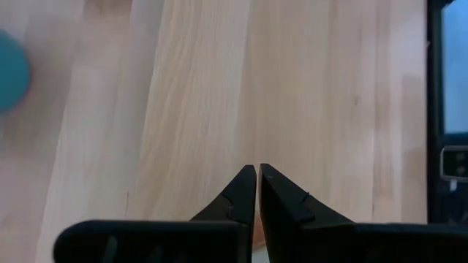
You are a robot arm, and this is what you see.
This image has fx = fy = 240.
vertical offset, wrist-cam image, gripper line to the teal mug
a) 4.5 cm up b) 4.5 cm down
a) 4.5 cm up

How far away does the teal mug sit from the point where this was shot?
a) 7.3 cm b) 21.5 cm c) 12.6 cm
b) 21.5 cm

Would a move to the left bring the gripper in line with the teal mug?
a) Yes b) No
a) Yes

